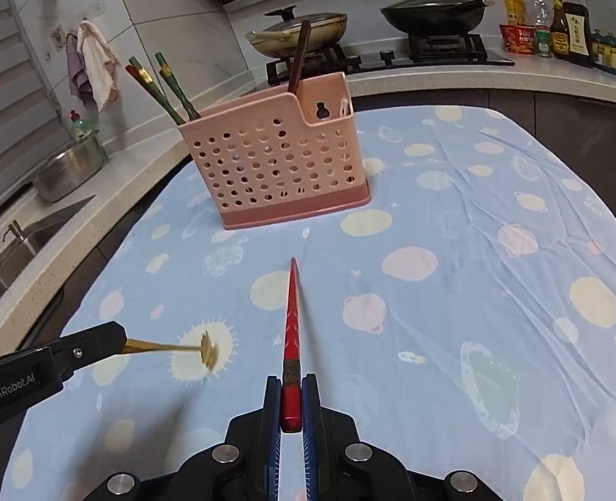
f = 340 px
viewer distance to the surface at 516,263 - 25 centimeters.
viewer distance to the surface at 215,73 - 107 centimeters.
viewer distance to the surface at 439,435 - 17 centimeters.
